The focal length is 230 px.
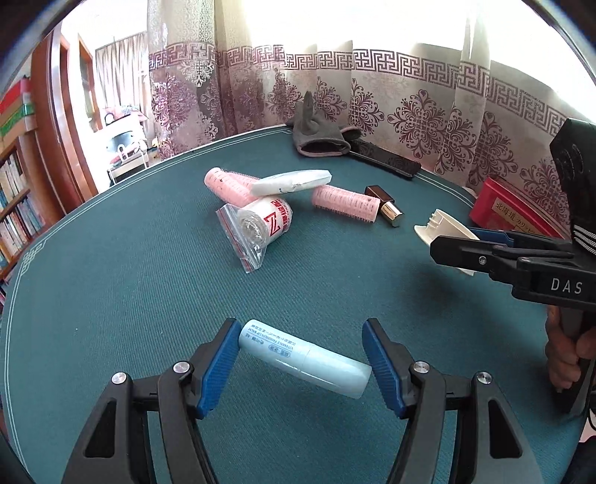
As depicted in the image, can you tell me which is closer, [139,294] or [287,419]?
[287,419]

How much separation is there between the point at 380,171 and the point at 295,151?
15.0 centimetres

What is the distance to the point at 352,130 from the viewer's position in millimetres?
367

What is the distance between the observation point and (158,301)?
0.166 m

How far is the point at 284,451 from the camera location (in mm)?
98

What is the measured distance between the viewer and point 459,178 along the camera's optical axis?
0.310 metres

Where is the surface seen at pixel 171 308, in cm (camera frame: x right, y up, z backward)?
(-10.6, -3.8, -16.3)

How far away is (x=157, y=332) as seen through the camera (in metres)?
0.148

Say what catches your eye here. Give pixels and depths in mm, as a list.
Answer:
- pale blue tube (304, 357): 100 mm
- green desk (123, 283): 176 mm

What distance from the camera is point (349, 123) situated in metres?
0.438

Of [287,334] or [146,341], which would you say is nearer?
[287,334]

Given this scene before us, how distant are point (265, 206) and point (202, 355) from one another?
0.446ft

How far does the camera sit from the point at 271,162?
1.093 feet

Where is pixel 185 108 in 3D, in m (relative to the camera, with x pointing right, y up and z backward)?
(-0.245, 0.324, -0.357)

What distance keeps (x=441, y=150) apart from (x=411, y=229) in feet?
0.701

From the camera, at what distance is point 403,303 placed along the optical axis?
168 millimetres

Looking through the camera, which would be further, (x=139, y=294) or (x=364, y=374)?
(x=139, y=294)

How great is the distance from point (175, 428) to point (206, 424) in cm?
8.6
